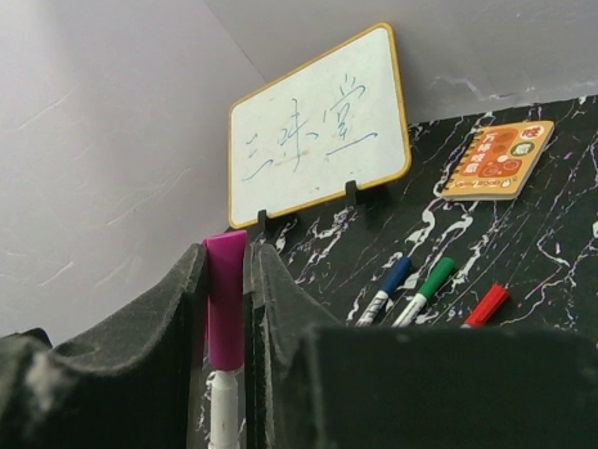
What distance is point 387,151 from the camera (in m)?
0.588

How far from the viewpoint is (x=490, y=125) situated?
1.920 ft

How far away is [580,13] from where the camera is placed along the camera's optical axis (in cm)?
48.5

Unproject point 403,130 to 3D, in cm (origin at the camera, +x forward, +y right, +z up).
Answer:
(58.1, 11.7, 10.7)

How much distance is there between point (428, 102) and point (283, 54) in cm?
26.0

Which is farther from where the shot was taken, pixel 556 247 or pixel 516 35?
pixel 516 35

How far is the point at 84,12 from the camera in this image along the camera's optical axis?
713 mm

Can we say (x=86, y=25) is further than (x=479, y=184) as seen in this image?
Yes

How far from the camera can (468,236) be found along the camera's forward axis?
18.64 inches

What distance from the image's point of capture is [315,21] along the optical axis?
27.76 inches

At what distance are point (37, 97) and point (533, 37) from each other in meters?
0.635

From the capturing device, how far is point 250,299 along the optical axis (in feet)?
0.320

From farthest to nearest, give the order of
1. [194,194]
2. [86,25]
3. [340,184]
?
[194,194], [86,25], [340,184]

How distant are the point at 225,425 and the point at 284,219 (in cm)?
57.0

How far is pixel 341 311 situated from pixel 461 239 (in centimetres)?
13.1

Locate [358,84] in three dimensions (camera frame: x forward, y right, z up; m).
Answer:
(0.640, 0.074, 0.178)

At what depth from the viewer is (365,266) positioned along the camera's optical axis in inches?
20.89

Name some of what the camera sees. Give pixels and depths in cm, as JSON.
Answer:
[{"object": "blue-capped pen", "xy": [395, 281], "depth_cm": 47.7}, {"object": "white barrel", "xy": [224, 441], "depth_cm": 16.0}, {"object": "red cap", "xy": [486, 304], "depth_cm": 39.0}, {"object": "green-capped pen", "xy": [432, 281], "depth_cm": 44.5}]
